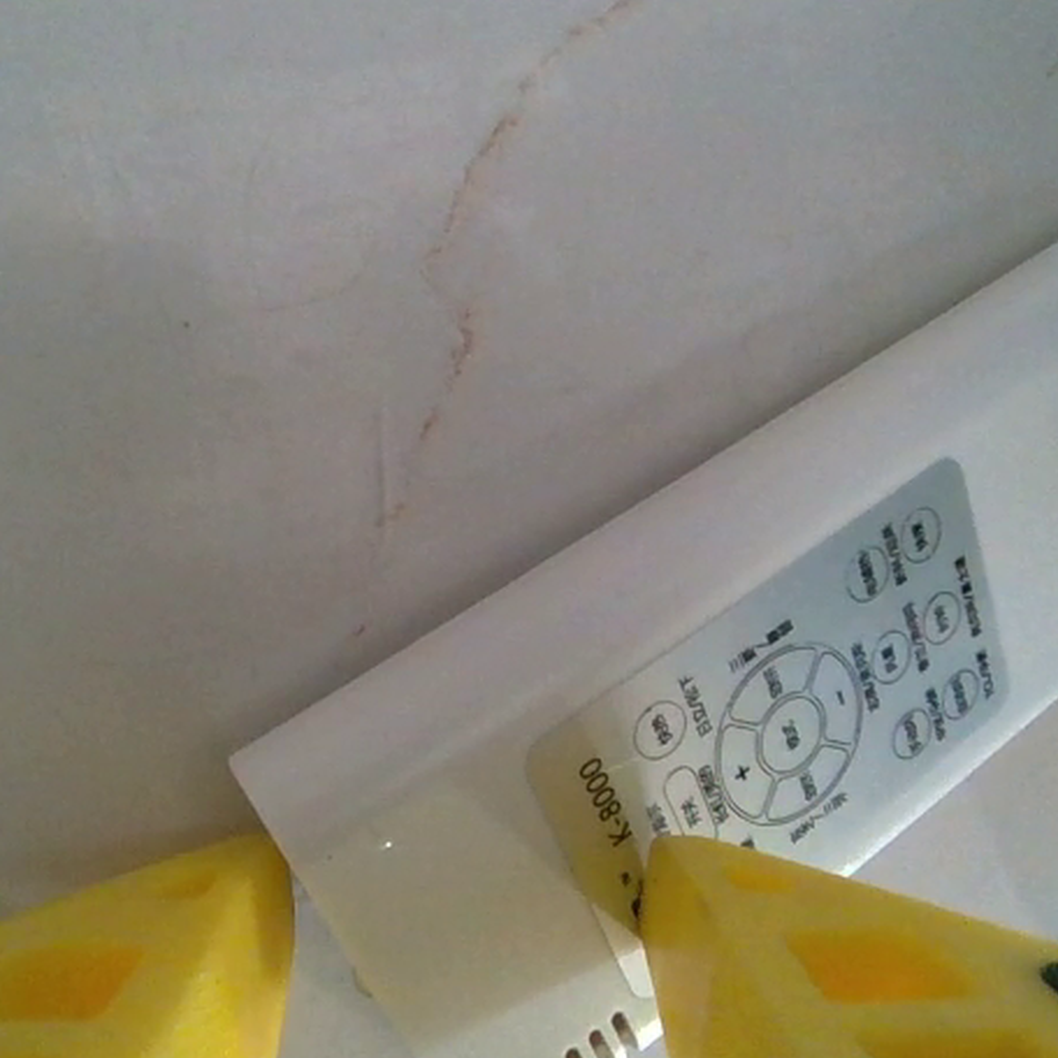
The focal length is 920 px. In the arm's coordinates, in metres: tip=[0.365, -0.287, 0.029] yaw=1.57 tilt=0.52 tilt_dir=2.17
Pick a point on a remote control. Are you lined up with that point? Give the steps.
Remote control: pixel (801, 564)
Going straight down, the gripper lands at: (469, 878)
Error right in the picture ≈ 0.033 m
Error up in the picture ≈ 0.032 m
Picture right, in the arm's axes = (cos(yaw), sin(yaw)) = (cos(1.57), sin(1.57)) = (0.001, 1.000)
Picture up, in the arm's axes = (-sin(yaw), cos(yaw)) = (-1.000, 0.001)
Move = error right * picture right + error up * picture up = 0.033 * (0.001, 1.000) + 0.032 * (-1.000, 0.001) = (-0.032, 0.033) m
New position = tip + move = (0.365, -0.287) + (-0.032, 0.033) = (0.333, -0.254) m
Length of the move = sqrt((-0.032)^2 + 0.033^2) = 0.046 m
Lined up (within 0.02 m)? 0.046 >= 0.02, so no
